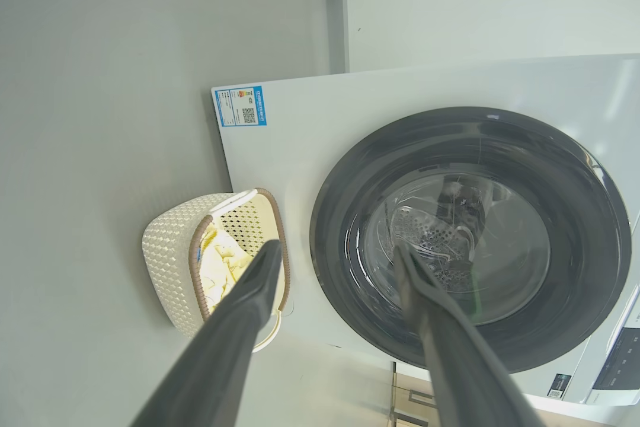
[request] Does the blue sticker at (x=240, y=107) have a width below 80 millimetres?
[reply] Yes
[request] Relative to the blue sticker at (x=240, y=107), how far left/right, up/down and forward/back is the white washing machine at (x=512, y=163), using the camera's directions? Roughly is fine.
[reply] Right 396 millimetres, down 110 millimetres, back 107 millimetres
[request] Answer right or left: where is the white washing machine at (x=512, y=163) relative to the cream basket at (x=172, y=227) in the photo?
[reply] Right
